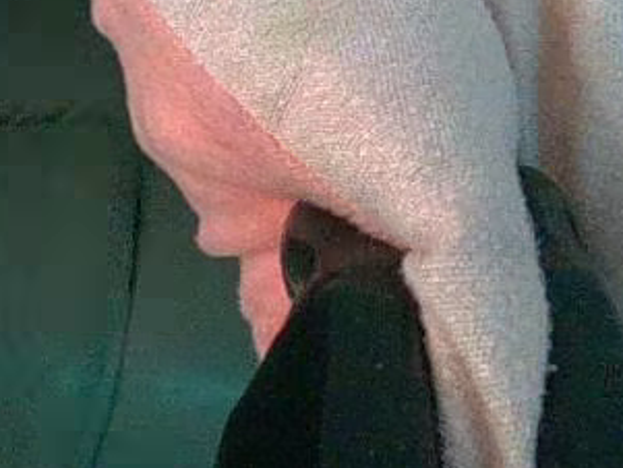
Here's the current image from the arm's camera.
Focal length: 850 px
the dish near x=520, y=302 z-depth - not found
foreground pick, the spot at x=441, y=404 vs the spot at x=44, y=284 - the spot at x=441, y=404
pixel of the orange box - not in this picture
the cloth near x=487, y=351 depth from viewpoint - 0.062 metres
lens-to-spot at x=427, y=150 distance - 0.070 metres
